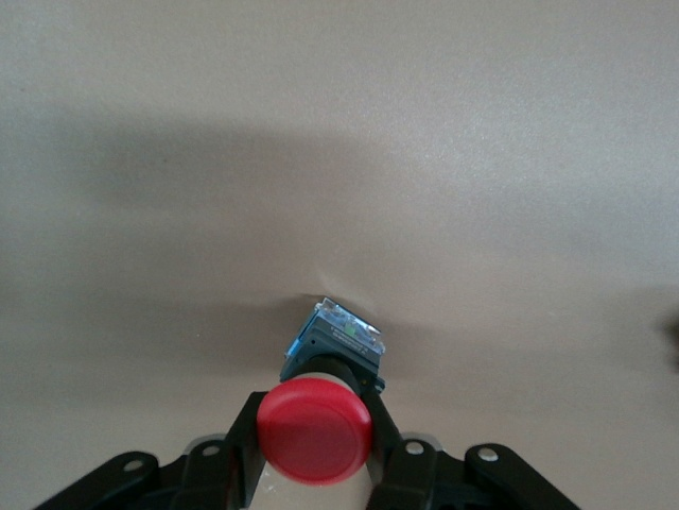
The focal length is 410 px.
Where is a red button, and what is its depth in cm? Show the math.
Location: (314, 425)
Edges: (258, 431), (371, 431)
Apparent size = 371 - 258 = 113 px
Actual size ≈ 3.7 cm
Depth = focal length × actual size / apparent size = 410 × 3.7 / 113 = 13.4 cm
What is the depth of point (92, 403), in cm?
21.5
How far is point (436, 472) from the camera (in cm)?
11.1
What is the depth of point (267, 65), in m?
0.173
